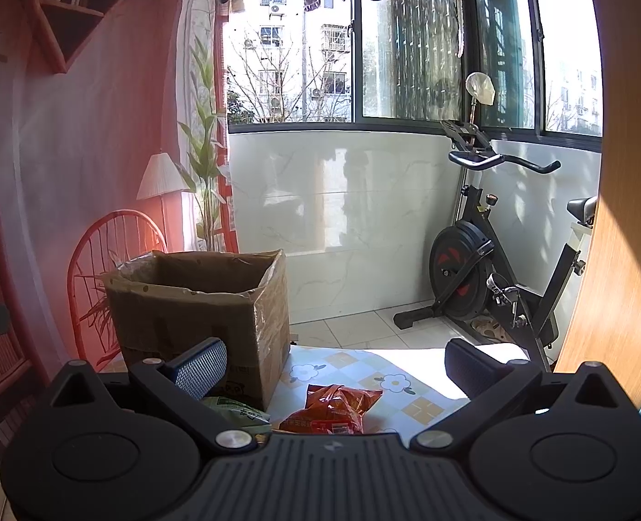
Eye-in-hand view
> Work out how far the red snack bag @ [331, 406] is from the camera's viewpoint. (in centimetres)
Its depth is about 48.3 centimetres.
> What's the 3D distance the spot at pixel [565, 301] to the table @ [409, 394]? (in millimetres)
My estimate is 939 millimetres.
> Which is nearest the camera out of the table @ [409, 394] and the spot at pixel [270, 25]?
The table @ [409, 394] is nearer the lens.
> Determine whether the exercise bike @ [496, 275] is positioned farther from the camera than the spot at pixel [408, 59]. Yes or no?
no
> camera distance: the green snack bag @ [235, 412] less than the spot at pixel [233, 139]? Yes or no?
yes
